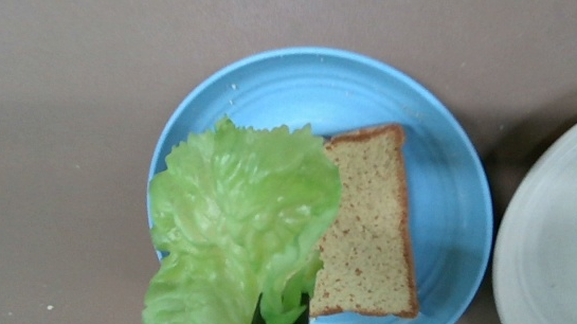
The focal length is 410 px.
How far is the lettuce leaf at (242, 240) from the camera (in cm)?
15.2
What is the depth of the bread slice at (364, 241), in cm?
24.2
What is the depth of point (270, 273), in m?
0.138
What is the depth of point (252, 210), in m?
0.141
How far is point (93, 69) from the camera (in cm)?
26.9
